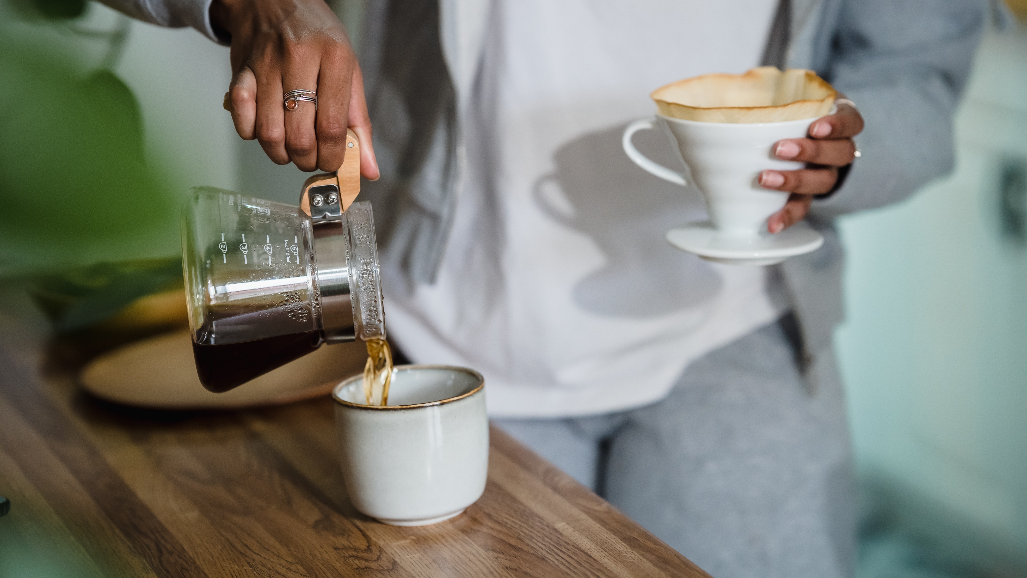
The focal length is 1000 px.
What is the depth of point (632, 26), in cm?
88.8
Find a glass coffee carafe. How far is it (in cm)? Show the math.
Position in the image: (278, 275)
Edge pixels: (194, 343), (369, 203)
Apparent span = √((369 − 194)² + (343 − 203)²) = 224 px
Physical span ≈ 12.5 cm
Depth = focal length × physical span ÷ apparent span = 1000 × 12.5 ÷ 224 = 55.8 cm
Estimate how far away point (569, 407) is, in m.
0.955
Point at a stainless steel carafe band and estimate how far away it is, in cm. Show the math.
Position in the image: (331, 261)
Edge pixels: (320, 185), (341, 341)
Apparent span = √((341 − 320)² + (341 − 185)²) = 157 px
Physical span ≈ 8.9 cm
Depth = focal length × physical span ÷ apparent span = 1000 × 8.9 ÷ 157 = 56.7 cm
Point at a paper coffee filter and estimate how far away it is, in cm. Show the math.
Position in the image: (747, 96)
Edge pixels: (654, 100), (835, 93)
Apparent span = √((835 − 654)² + (100 − 93)²) = 181 px
Physical span ≈ 13.0 cm
Depth = focal length × physical span ÷ apparent span = 1000 × 13.0 ÷ 181 = 71.8 cm
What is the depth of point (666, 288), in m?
0.945
